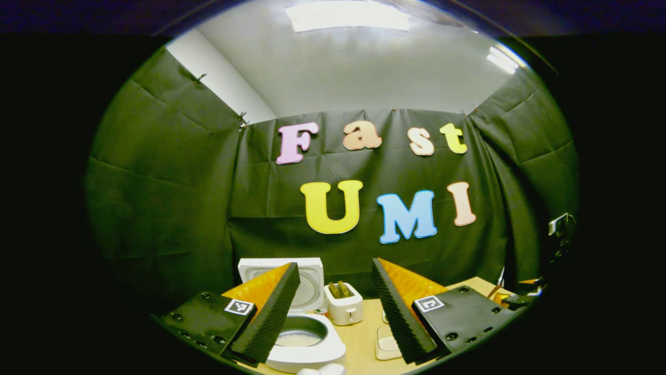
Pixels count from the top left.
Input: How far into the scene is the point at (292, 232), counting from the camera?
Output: 91cm
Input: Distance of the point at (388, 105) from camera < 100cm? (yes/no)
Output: No
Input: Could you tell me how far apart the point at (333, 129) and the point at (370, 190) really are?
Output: 56cm
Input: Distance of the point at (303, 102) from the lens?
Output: 255cm
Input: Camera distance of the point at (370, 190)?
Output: 96cm
